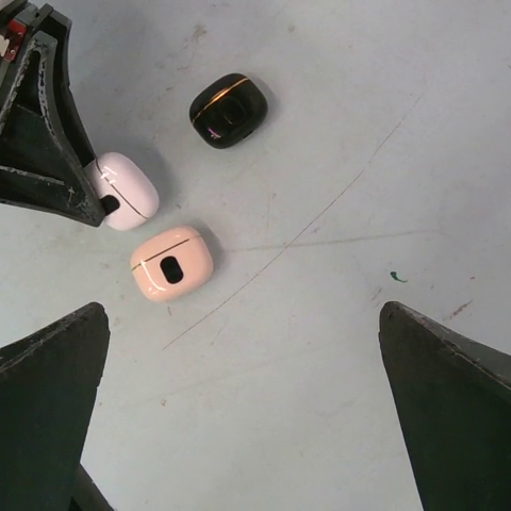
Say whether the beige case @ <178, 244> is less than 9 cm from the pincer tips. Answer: No.
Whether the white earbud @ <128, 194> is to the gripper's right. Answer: No.
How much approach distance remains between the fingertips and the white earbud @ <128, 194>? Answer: 145 mm forward.
